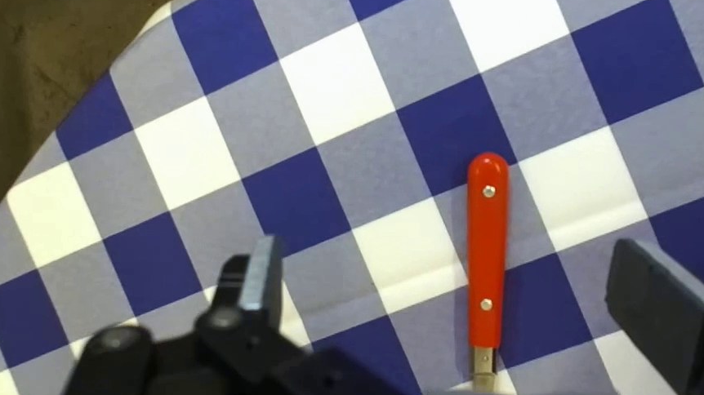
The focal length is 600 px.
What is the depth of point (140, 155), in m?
0.300
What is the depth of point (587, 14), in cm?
25.8
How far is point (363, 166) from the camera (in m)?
0.281
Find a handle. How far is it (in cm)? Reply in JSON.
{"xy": [487, 170], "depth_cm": 25.9}
